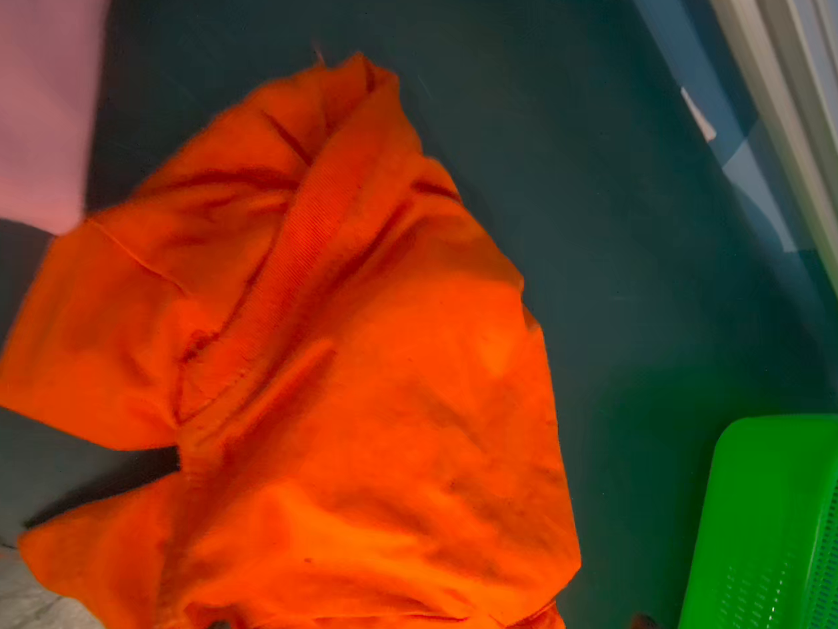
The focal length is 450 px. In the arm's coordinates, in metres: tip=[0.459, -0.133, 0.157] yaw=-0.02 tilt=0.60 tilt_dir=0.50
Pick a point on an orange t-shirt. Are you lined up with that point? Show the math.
Orange t-shirt: at (281, 317)
Where the gripper would land if it went straight down: (313, 466)
Offset right in the image ≈ -0.004 m
Offset up in the image ≈ 0.050 m
Image right, in the arm's axes = (cos(yaw), sin(yaw)) = (cos(-0.02), sin(-0.02)) = (1.000, -0.020)
Image up, in the arm's axes = (-sin(yaw), cos(yaw)) = (0.020, 1.000)
Move = offset right × image right + offset up × image up = -0.004 × (1.000, -0.020) + 0.050 × (0.020, 1.000) = (-0.003, 0.050) m
Goal = tip + move = (0.459, -0.133) + (-0.003, 0.050) = (0.456, -0.083) m
Length of the move = √((-0.003)² + 0.050²) = 0.050 m
Lined up (within 0.02 m)? 0.050 ≥ 0.02, so no
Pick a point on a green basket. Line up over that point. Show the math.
Green basket: at (823, 487)
Where the gripper would land if it went straight down: (313, 466)
Offset right in the image ≈ 0.347 m
Offset up in the image ≈ -0.076 m
Image right, in the arm's axes = (cos(yaw), sin(yaw)) = (cos(-0.02), sin(-0.02)) = (1.000, -0.020)
Image up, in the arm's axes = (-sin(yaw), cos(yaw)) = (0.020, 1.000)
Move = offset right × image right + offset up × image up = 0.347 × (1.000, -0.020) + (-0.076) × (0.020, 1.000) = (0.345, -0.083) m
Goal = tip + move = (0.459, -0.133) + (0.345, -0.083) = (0.804, -0.216) m
Length of the move = √(0.345² + (-0.083)²) = 0.355 m
Lined up to begin with (within 0.02 m)? 0.355 ≥ 0.02, so no
